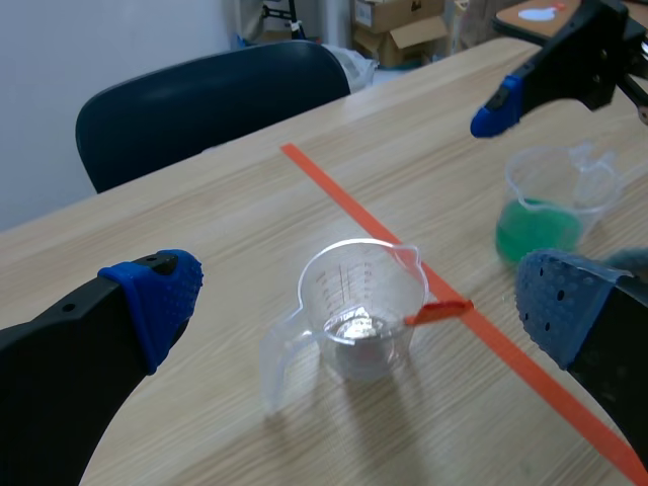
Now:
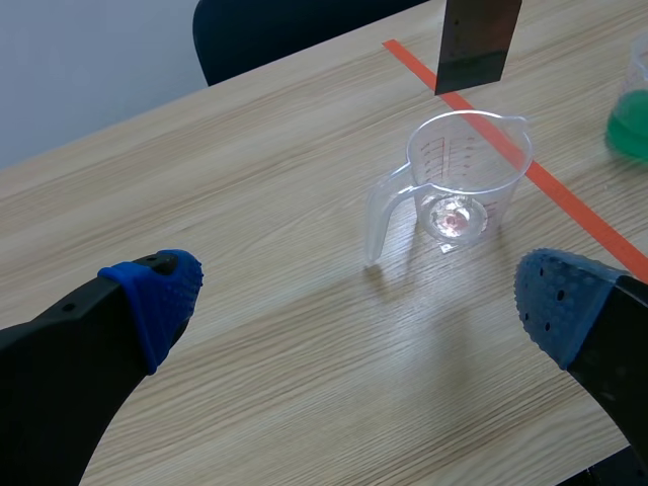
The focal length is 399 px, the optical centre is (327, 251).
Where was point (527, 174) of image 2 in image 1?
[428, 292]
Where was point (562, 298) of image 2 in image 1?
on the gripper
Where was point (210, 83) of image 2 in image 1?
[98, 190]
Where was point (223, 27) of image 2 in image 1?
[110, 132]
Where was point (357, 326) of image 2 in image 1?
out of view
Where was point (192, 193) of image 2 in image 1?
hidden
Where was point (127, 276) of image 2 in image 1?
on the gripper
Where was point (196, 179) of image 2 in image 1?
hidden
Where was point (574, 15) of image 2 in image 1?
[454, 123]
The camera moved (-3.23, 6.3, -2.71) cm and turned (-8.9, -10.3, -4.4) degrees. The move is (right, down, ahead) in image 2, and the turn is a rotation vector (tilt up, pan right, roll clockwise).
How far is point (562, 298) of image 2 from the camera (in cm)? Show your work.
In image 1: it moves with the camera, so can't triangulate
Depth by eye ≈ 8.8 cm
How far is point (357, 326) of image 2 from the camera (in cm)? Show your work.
In image 1: out of view, so can't triangulate
Depth by eye ≈ 33.0 cm
